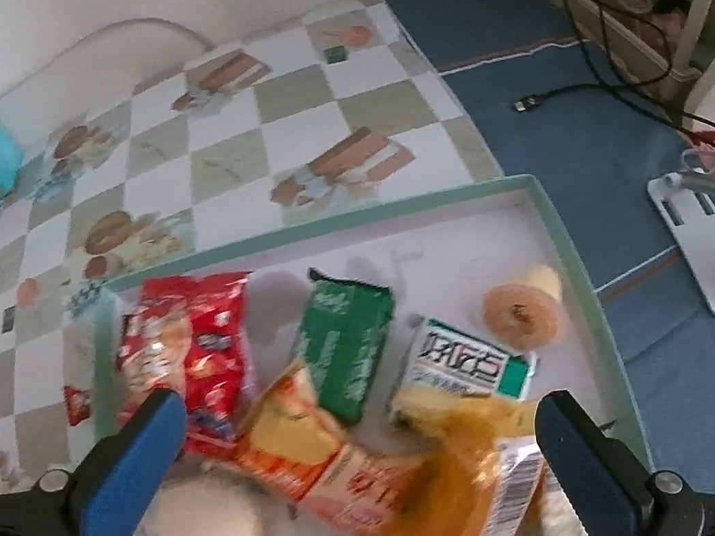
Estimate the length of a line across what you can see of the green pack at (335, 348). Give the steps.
True span: about 4.4 cm
Opposite edges: (297, 339), (381, 359)
Span in the image = sqrt((381 - 297)^2 + (359 - 339)^2) = 86 px
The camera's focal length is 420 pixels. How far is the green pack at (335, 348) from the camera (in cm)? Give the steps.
Depth = focal length * true span / span in the image = 420 * 4.4 / 86 = 21.5 cm
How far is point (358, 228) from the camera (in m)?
0.256
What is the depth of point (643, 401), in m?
0.197
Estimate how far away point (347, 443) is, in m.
0.170
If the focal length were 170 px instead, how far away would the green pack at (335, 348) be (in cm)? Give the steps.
Depth = focal length * true span / span in the image = 170 * 4.4 / 86 = 8.7 cm
